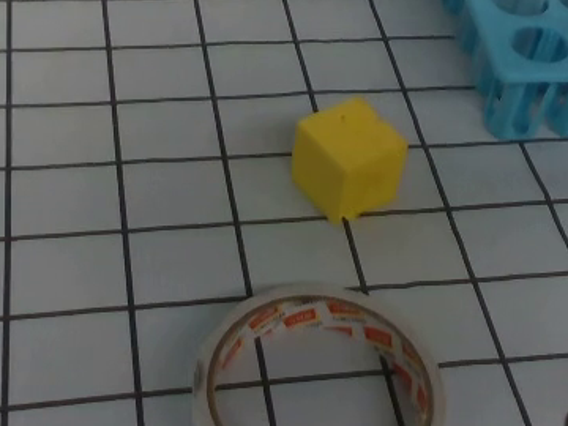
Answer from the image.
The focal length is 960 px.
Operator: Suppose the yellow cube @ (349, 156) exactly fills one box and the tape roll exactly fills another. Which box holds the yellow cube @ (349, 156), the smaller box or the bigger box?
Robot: The smaller box
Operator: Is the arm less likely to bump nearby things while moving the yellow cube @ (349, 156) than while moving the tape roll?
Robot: Yes
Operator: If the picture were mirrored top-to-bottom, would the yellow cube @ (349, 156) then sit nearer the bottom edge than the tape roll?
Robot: Yes
